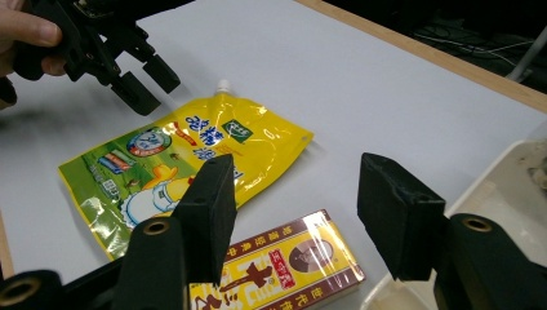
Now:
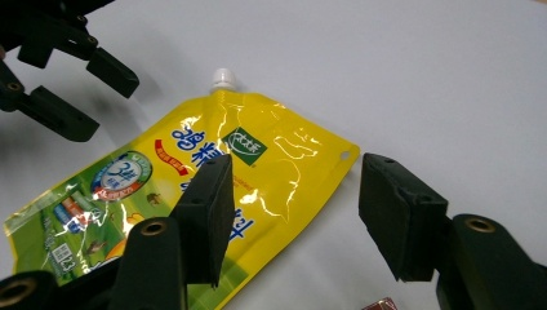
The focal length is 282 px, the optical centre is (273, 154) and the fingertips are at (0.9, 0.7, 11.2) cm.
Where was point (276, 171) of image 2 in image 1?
[259, 147]
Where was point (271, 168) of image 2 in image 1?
[255, 145]
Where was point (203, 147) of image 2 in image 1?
[208, 129]
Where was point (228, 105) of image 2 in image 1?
[227, 104]
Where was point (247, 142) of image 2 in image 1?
[239, 129]
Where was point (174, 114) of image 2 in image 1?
[187, 107]
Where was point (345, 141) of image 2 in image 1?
[305, 130]
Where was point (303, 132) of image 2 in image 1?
[278, 124]
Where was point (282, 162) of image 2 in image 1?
[263, 142]
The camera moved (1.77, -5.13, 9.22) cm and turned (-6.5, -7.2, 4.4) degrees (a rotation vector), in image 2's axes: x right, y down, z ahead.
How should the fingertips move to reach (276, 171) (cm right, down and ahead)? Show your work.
Same point in image 1: (259, 147)
Lens distortion: small
Corrected for the turn = (259, 147) rotated by (6.5, 7.2, -4.4) degrees = (293, 114)
Parallax in y = 114 - 171 = -57 px
Pixels from centre = 114 - 154 = -40 px
Depth = (focal length * move down - pixels from centre * move ahead) / parallax = (282 * (-5.13) - (-40) * 9.22) / (-57) = (-1446.66 - (-368.8)) / (-57) = -1077.86 / (-57) = 18.9 cm
Right of the camera = (x - centre x) * depth / focal length = (276 - 273) * 18.9 / 282 = 0.2 cm
Down from the camera = (y - centre y) * depth / focal length = (171 - 154) * 18.9 / 282 = 1.1 cm
From the fingertips = (right, down, depth) - fingertips = (0.2, 1.1, 18.9) - (0.9, 0.7, 11.2) = (-0.7, 0.4, 7.7) cm
Between the fingers? no
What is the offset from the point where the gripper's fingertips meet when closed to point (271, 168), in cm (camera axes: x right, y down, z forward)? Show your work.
Same point in image 1: (255, 145)
Lens distortion: small
Corrected for the turn = (255, 145) rotated by (6.5, 7.2, -4.4) degrees = (289, 113)
Parallax in y = 113 - 168 = -55 px
Pixels from centre = 113 - 154 = -41 px
Depth = (focal length * move down - pixels from centre * move ahead) / parallax = (282 * (-5.13) - (-41) * 9.22) / (-55) = (-1446.66 - (-378.02)) / (-55) = -1068.64 / (-55) = 19.4 cm
Right of the camera = (x - centre x) * depth / focal length = (271 - 273) * 19.4 / 282 = -0.1 cm
Down from the camera = (y - centre y) * depth / focal length = (168 - 154) * 19.4 / 282 = 1.0 cm
From the fingertips = (right, down, depth) - fingertips = (-0.1, 1.0, 19.4) - (0.9, 0.7, 11.2) = (-1.0, 0.3, 8.2) cm
Between the fingers? no
